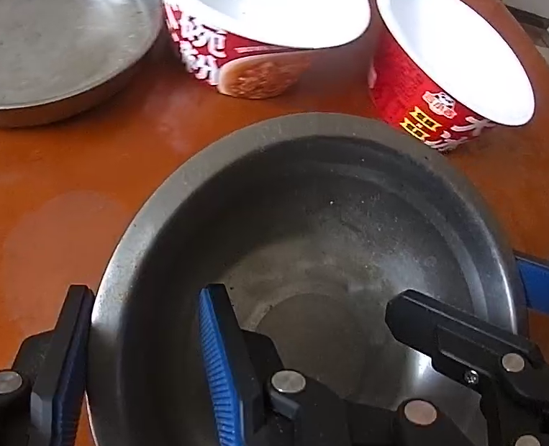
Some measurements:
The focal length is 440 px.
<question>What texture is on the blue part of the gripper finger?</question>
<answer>Fine parallel ridges</answer>
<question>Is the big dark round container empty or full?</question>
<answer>The big dark round container is empty.</answer>
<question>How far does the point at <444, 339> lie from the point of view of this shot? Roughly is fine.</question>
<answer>123mm.</answer>
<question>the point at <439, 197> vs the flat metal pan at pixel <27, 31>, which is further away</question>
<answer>The flat metal pan at pixel <27, 31> is further.</answer>
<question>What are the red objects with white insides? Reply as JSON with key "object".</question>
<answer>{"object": "paper cups or bowls"}</answer>
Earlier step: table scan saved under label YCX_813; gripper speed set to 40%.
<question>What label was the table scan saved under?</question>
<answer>YCX_813</answer>
